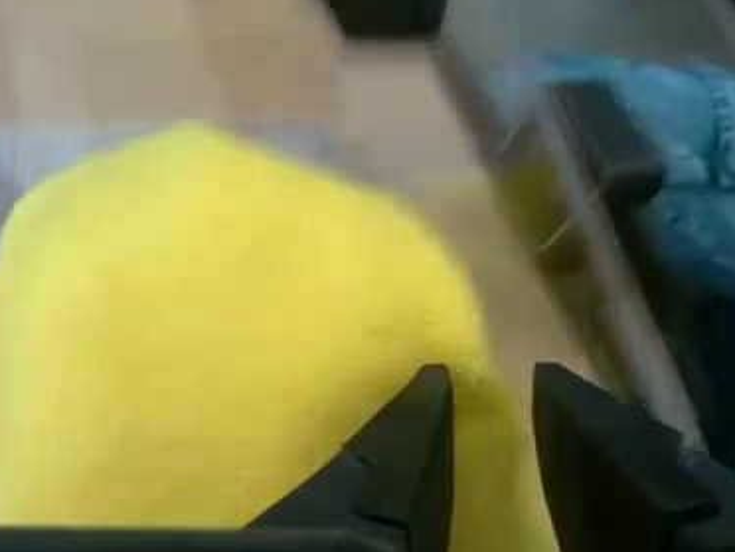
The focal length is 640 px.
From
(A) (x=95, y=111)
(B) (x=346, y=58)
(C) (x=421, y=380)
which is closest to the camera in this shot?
(C) (x=421, y=380)

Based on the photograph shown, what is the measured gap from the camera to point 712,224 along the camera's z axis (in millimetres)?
512

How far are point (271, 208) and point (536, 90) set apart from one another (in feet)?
0.402

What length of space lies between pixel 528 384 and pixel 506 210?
2.57 inches

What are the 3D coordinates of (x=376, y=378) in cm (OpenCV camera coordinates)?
(0.2, 1.7, 10.7)

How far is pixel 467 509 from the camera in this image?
0.102m

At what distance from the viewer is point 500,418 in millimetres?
104

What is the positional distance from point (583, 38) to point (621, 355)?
1616mm

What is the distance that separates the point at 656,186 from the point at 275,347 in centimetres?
14.3

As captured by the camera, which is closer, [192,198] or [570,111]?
[192,198]

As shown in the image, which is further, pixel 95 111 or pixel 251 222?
pixel 95 111

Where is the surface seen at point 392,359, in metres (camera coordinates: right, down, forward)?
(0.004, 0.014, 0.107)

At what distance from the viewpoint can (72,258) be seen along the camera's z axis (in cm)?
12.0

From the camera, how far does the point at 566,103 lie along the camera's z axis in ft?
0.647

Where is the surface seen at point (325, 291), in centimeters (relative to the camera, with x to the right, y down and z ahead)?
(-0.7, 0.3, 11.1)

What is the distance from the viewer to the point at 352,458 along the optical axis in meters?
0.071

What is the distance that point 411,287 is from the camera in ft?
0.360

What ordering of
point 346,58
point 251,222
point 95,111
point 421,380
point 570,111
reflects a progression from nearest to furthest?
point 421,380 < point 251,222 < point 570,111 < point 95,111 < point 346,58

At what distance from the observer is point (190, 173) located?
12.4cm

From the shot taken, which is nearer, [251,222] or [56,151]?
[251,222]

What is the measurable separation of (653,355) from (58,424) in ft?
0.540

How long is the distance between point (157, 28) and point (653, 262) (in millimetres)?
201

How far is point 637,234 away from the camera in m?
0.192
